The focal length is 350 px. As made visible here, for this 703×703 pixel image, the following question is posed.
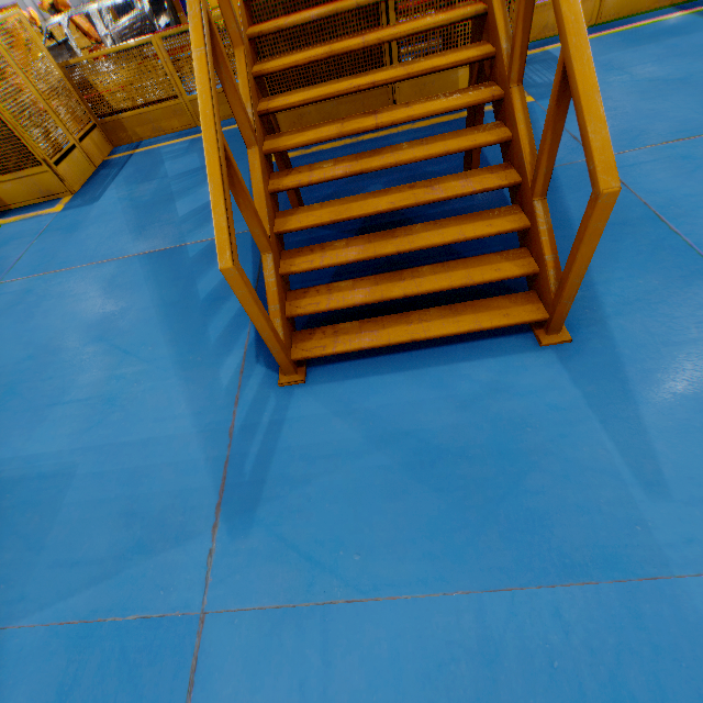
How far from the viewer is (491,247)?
137 inches

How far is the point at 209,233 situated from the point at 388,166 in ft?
9.41

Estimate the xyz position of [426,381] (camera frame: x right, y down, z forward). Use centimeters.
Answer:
(58, 23, 272)

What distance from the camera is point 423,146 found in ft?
9.53

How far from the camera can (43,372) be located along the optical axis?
3.65 metres

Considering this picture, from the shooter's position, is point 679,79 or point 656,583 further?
point 679,79

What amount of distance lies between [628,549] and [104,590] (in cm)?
312

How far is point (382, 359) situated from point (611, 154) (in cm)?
189

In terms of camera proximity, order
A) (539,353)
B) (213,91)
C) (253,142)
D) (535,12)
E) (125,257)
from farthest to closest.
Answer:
1. (535,12)
2. (125,257)
3. (253,142)
4. (539,353)
5. (213,91)

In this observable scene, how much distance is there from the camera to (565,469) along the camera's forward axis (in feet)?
7.10

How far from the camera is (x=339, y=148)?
5.51 m

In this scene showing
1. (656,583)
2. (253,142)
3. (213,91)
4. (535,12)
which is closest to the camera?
(656,583)

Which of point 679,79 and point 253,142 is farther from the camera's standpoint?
point 679,79

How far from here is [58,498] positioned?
2.72m

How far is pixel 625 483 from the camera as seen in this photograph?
2057 mm

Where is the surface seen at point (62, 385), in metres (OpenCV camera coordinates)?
(-2.87, 0.33, 3.49)

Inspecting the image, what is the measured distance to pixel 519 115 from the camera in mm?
2643

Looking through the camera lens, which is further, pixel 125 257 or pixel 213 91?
pixel 125 257

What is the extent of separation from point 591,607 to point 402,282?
2.28m

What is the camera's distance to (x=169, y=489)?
102 inches

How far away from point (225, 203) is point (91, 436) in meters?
2.39

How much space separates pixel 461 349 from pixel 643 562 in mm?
1626

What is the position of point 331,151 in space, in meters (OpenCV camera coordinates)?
(-0.32, -3.15, 5.52)
